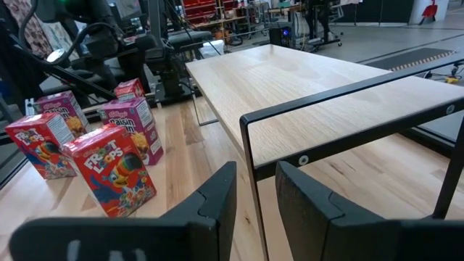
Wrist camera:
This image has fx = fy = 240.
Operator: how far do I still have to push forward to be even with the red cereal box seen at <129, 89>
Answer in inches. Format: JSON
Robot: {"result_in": 14.3}
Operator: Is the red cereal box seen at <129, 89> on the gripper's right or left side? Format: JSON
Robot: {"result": "left"}
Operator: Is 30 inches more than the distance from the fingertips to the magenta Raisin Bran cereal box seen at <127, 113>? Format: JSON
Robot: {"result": true}
